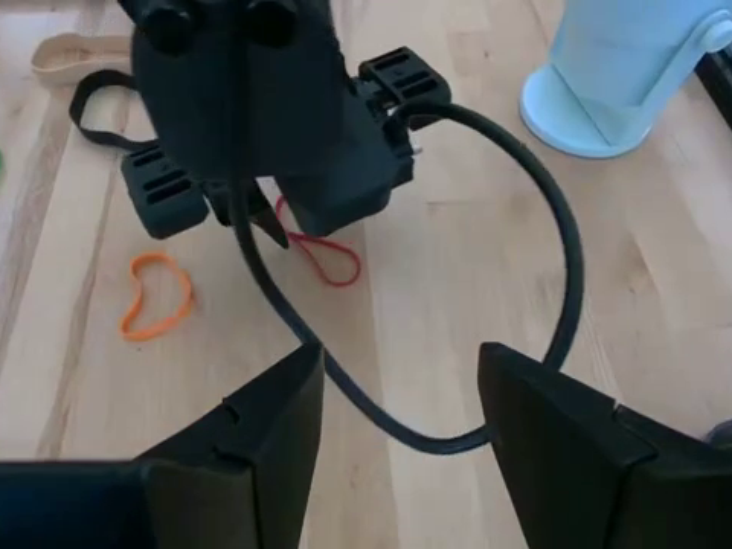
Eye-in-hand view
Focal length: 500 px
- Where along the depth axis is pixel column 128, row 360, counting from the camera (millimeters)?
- 299 mm
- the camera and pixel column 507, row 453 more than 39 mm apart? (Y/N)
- Y
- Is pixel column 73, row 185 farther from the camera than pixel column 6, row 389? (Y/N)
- Y
